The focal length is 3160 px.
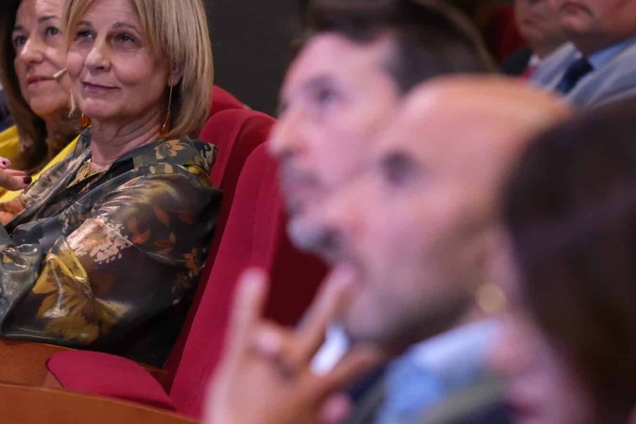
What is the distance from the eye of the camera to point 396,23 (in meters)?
2.82

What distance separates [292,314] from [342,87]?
1.84 metres

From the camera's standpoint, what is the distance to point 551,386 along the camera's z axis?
204cm

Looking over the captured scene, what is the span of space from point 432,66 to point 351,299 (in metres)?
0.35

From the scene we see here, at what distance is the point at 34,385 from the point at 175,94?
1.15 metres

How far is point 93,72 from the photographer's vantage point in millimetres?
5453

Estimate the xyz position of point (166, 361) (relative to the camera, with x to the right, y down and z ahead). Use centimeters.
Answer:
(-26, 25, 539)

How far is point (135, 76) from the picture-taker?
5.48m

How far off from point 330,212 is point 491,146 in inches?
6.2

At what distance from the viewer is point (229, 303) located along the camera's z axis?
4846 mm

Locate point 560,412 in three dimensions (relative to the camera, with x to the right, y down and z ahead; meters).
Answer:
(0.16, 0.13, 2.04)

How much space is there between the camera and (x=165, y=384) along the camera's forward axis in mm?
5223

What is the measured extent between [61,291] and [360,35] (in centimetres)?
234

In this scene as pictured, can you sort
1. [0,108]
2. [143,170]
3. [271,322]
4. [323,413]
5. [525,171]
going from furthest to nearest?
[0,108] > [143,170] > [271,322] > [323,413] > [525,171]

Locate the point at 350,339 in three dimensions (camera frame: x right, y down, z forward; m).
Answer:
(0.03, 0.11, 2.80)

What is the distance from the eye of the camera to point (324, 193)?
2.71 metres

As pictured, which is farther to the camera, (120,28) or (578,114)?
(120,28)

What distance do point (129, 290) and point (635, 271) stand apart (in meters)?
3.18

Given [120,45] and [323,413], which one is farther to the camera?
[120,45]

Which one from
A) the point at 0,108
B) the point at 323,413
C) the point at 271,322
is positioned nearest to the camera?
the point at 323,413

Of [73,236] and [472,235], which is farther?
[73,236]

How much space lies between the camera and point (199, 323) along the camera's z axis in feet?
16.2

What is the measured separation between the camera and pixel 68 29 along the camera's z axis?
5.57m
